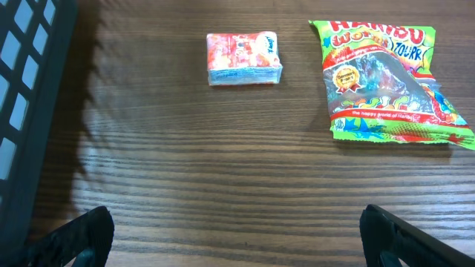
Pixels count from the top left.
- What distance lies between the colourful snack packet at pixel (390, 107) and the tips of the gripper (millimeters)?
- The distance separating the colourful snack packet at pixel (390, 107) from the fingertips is 185 millimetres.
